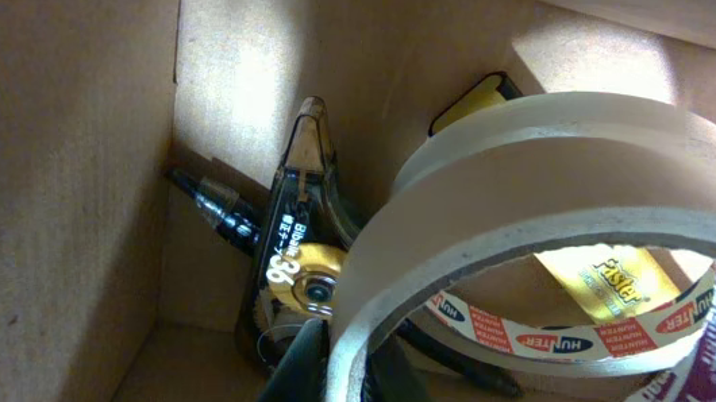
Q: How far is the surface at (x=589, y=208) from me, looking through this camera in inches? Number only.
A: 2.4
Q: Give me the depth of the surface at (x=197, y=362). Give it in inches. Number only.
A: 5.5
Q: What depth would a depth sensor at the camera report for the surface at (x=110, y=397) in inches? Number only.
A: 4.7
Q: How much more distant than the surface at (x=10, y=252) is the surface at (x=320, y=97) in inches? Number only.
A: 2.1
